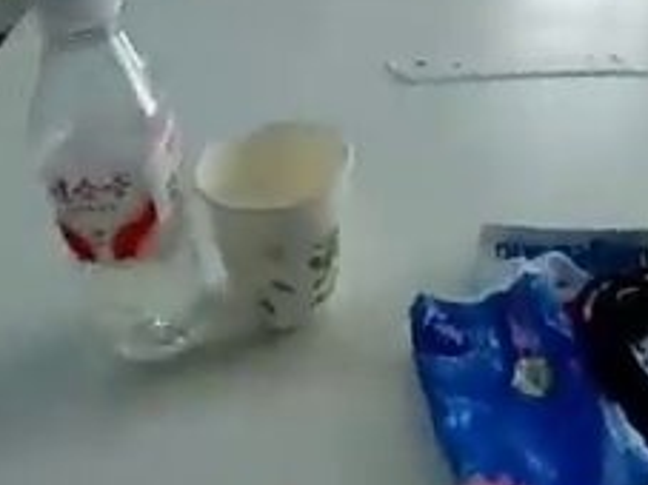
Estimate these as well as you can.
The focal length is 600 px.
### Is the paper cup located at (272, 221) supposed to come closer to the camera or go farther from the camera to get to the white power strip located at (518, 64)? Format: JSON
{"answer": "farther"}

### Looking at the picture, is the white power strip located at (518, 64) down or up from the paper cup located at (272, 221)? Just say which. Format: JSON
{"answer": "up"}

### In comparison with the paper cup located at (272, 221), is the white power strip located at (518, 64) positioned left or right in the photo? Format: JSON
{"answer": "right"}

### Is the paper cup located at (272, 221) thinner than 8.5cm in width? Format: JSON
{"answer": true}

